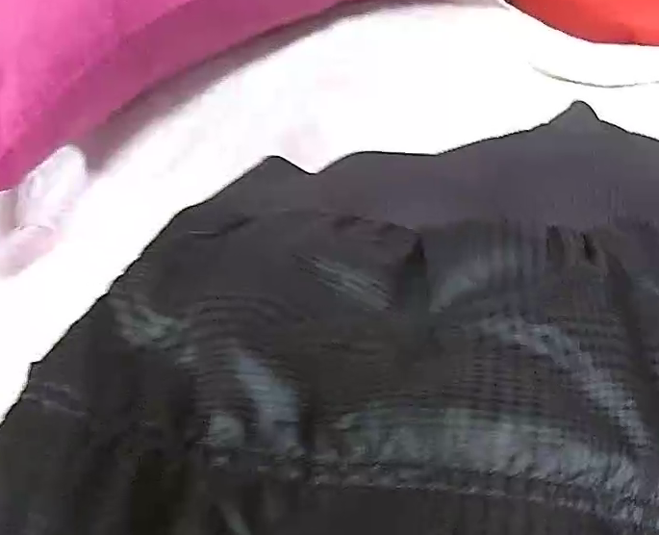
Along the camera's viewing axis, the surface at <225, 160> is 32 cm out.
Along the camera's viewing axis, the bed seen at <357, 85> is 32 cm out.
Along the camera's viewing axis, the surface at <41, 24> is 23 cm out.
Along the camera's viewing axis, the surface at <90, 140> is 34 cm out.
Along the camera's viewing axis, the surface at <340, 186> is 25 cm out.
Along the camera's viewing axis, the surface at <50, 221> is 34 cm out.
